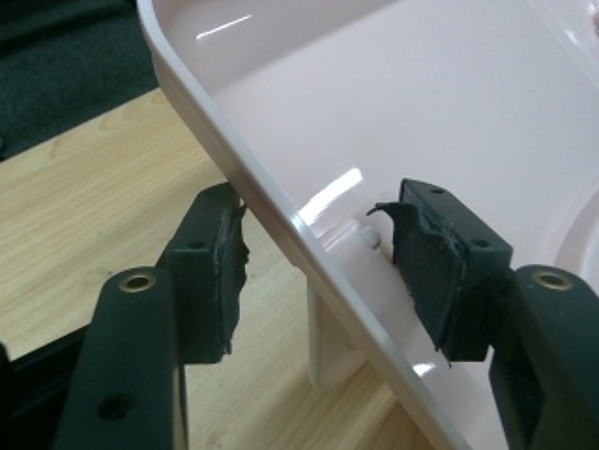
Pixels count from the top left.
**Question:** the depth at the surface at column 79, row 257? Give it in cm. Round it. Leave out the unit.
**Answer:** 25

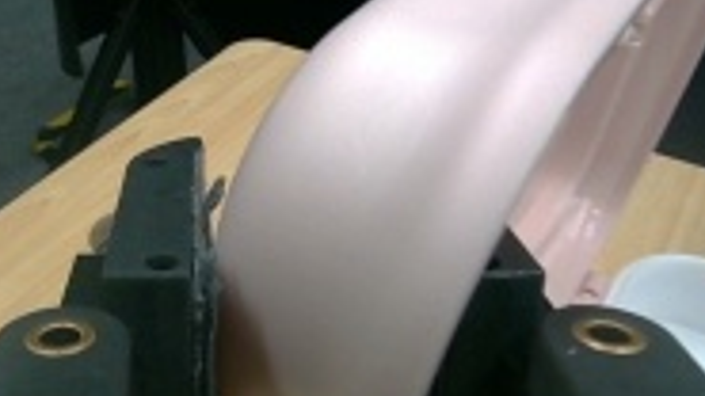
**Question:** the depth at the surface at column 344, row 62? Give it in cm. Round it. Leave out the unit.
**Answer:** 9

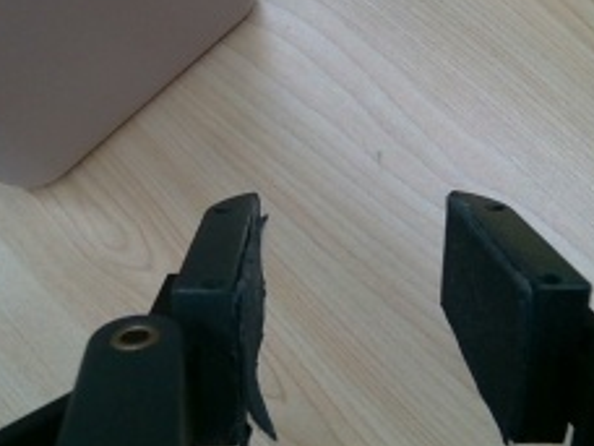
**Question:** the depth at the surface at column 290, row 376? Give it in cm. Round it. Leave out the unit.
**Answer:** 23

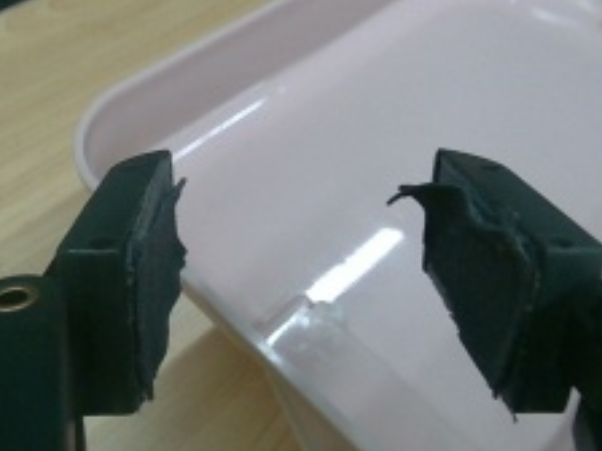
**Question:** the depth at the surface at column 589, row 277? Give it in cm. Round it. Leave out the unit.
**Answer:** 7

